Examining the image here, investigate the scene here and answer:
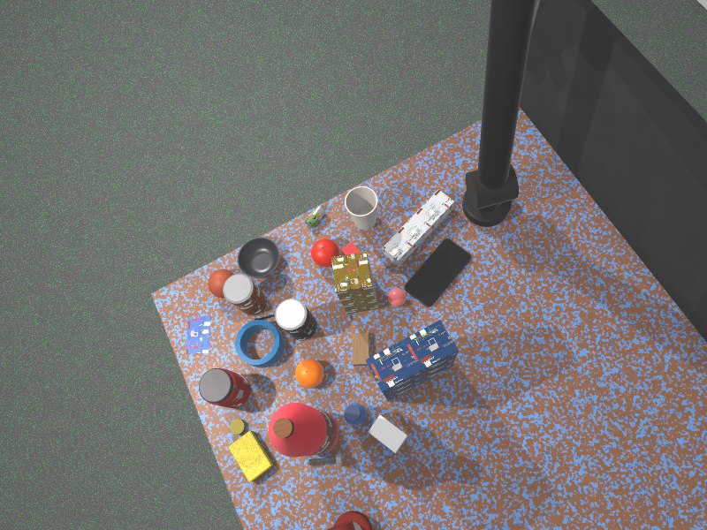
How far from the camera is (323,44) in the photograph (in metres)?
2.413

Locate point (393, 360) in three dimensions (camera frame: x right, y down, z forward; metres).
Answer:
(0.071, 0.170, 0.926)

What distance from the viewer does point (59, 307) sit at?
2.132 meters

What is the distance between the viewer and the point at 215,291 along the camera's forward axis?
1.171 metres

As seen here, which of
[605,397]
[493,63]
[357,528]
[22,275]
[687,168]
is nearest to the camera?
[493,63]

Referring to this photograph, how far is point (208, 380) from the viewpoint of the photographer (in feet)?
3.397

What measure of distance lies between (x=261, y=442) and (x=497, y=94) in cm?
82.4

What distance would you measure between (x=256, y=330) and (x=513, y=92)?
2.379 ft

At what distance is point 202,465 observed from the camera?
6.114 feet

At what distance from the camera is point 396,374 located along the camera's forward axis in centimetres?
91.8

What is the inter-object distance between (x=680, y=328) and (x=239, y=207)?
64.57 inches

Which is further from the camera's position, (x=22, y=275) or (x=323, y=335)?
(x=22, y=275)

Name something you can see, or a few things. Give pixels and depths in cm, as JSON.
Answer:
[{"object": "jar", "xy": [224, 388], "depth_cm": 102.6}, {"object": "box", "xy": [413, 360], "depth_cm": 92.2}, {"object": "bottle", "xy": [355, 414], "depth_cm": 100.6}]

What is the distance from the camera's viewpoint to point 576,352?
1.092 metres

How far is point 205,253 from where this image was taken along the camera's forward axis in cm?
213.5

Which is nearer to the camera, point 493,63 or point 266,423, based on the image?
point 493,63

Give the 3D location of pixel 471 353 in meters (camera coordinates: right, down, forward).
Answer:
(0.252, 0.190, 1.115)

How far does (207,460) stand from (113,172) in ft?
4.310
